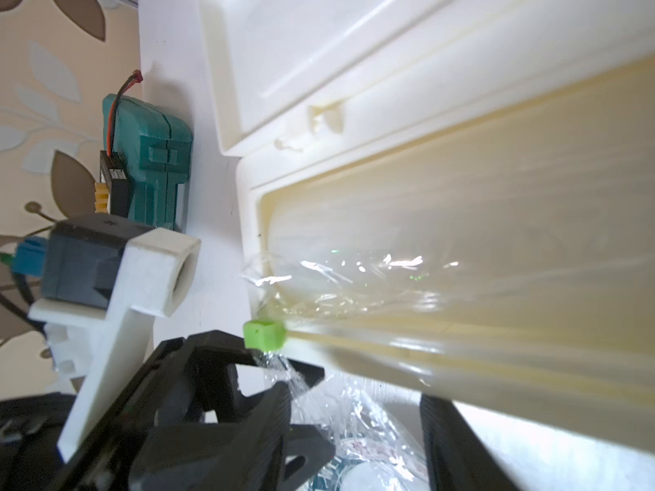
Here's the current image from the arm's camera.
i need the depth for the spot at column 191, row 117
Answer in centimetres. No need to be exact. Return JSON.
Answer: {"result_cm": 37}
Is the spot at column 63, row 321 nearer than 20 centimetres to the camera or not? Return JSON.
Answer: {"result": true}
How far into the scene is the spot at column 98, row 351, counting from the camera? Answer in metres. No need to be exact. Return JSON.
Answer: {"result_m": 0.13}
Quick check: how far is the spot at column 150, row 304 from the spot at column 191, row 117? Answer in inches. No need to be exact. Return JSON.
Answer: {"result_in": 12}
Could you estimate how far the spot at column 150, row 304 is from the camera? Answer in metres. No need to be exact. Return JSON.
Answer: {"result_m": 0.13}
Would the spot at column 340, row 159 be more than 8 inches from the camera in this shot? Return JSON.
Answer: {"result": false}
